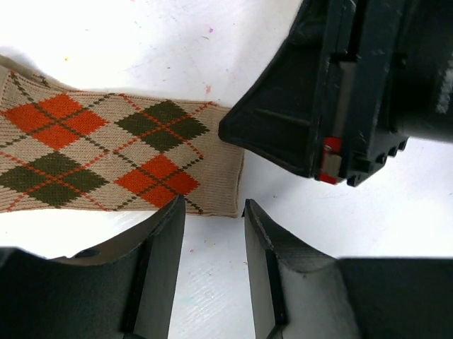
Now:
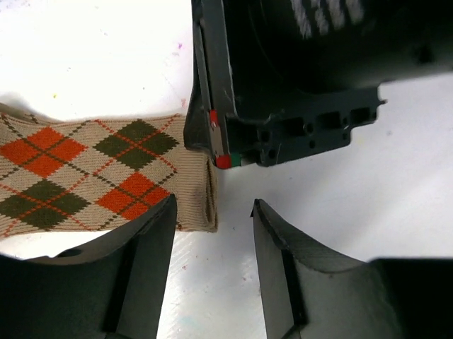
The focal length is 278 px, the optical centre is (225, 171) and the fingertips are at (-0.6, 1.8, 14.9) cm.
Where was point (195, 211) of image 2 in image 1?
[220, 197]
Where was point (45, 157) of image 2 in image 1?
[59, 127]
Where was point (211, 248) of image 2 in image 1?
[220, 233]
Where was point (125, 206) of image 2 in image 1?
[146, 188]
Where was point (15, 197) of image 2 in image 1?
[20, 168]
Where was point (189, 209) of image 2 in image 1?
[213, 195]
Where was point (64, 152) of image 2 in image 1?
[81, 125]
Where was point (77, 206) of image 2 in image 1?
[93, 184]
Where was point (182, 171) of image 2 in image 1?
[209, 159]
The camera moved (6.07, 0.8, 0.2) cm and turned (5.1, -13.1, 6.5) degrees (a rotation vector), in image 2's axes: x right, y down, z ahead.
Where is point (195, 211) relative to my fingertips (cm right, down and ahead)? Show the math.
Same point in image 1: (220, 197)
Lens distortion: small
Without the rotation = (220, 197) rotated by (-5.1, 13.1, -6.5) degrees = (289, 220)
Parallax in x = 289 - 195 = 94 px
Pixels from centre = 289 - 225 = 64 px
Depth = (focal length * move right - pixels from centre * move ahead) / parallax = (278 * 6.07 - 64 * 0.2) / 94 = (1687.46 - 12.8) / 94 = 1674.66 / 94 = 17.8 cm
Right of the camera = (x - centre x) * depth / focal length = (195 - 225) * 17.8 / 278 = -1.9 cm
Down from the camera = (y - centre y) * depth / focal length = (211 - 171) * 17.8 / 278 = 2.6 cm
From the fingertips = (right, down, depth) - fingertips = (-1.9, 2.6, 17.8) - (-0.6, 1.8, 14.9) = (-1.3, 0.8, 2.9) cm
Between the fingers? no
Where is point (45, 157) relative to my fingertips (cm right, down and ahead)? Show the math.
Same point in image 1: (59, 127)
Lens distortion: small
Without the rotation = (59, 127) rotated by (-5.1, 13.1, -6.5) degrees = (135, 169)
Parallax in x = 135 - 45 = 90 px
Pixels from centre = 135 - 225 = -90 px
Depth = (focal length * move right - pixels from centre * move ahead) / parallax = (278 * 6.07 - (-90) * 0.2) / 90 = (1687.46 - (-18)) / 90 = 1705.46 / 90 = 18.9 cm
Right of the camera ~ -12.4 cm
Down from the camera ~ -1.0 cm
From the fingertips = (right, down, depth) - fingertips = (-12.4, -1.0, 18.9) - (-0.6, 1.8, 14.9) = (-11.8, -2.8, 4.0) cm
Between the fingers? no
